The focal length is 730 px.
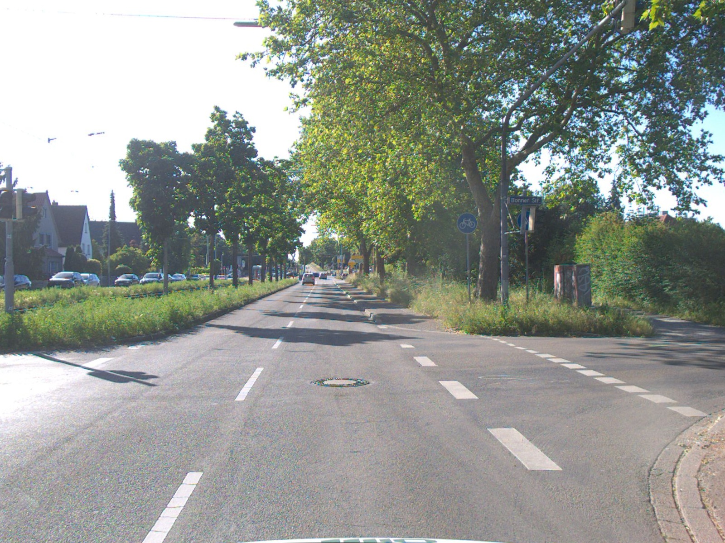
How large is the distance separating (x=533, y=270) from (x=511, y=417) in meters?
29.4

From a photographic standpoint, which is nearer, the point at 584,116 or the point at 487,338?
the point at 487,338

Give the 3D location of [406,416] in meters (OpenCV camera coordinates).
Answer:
(0.45, 1.44, 7.64)

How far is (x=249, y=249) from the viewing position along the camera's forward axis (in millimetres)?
53637

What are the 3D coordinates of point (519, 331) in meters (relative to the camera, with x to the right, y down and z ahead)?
(3.79, 1.37, 17.74)

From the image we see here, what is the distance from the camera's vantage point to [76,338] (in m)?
14.5

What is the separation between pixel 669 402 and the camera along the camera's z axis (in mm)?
8399

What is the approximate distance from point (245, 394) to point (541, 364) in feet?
16.4

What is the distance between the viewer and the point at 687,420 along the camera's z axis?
7.37 metres

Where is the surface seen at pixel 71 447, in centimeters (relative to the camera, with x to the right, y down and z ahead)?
(-250, 144, 622)

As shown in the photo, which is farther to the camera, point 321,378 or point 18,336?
point 18,336

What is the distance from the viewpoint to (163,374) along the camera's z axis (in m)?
10.6

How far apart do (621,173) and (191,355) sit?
16835mm

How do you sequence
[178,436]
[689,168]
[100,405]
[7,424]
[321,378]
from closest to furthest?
[178,436], [7,424], [100,405], [321,378], [689,168]

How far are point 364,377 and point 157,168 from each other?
14412mm

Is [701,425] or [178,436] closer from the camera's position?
[178,436]

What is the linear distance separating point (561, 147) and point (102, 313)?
1606 cm

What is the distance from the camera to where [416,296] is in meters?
29.7

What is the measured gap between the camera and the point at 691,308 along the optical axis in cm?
1950

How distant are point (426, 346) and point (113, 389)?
6991mm

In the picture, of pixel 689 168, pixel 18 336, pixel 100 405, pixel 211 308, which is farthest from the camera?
pixel 211 308

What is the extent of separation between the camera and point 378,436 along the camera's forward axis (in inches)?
264

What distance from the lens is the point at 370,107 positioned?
21409mm
